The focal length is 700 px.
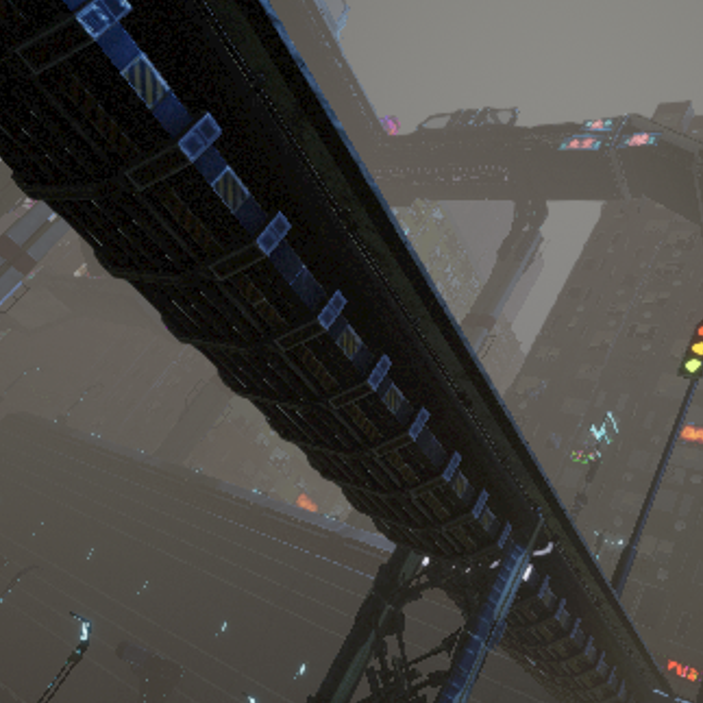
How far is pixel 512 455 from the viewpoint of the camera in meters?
13.1

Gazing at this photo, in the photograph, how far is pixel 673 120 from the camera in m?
58.1

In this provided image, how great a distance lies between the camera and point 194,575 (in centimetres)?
3733

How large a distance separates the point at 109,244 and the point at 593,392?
3873cm

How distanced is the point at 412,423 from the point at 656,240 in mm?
47869

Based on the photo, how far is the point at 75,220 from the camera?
9618mm

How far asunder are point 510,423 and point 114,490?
127 feet

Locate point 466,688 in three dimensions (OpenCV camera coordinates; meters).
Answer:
(2.31, 6.70, 13.25)

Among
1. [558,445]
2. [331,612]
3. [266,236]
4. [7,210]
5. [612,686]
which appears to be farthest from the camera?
[7,210]

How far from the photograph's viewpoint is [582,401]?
150 ft

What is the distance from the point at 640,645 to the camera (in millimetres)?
19243

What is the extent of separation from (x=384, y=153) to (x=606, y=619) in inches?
1694

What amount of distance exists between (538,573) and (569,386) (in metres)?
33.8

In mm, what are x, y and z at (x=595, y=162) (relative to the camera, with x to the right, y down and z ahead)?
(15768, -12114, 43308)

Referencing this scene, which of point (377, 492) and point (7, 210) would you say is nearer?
point (377, 492)

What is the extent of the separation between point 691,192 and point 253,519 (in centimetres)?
3057

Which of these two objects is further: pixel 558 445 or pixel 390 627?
pixel 558 445

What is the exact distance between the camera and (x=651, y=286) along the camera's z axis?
47037 millimetres

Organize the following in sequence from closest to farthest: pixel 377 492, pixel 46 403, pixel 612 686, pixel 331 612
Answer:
pixel 377 492 < pixel 612 686 < pixel 331 612 < pixel 46 403

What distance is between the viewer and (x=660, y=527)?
116 ft

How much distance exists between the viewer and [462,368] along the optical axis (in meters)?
11.3

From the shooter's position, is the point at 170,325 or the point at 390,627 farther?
the point at 390,627

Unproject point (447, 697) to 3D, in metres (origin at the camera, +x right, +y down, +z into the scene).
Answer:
(1.87, 6.66, 12.89)
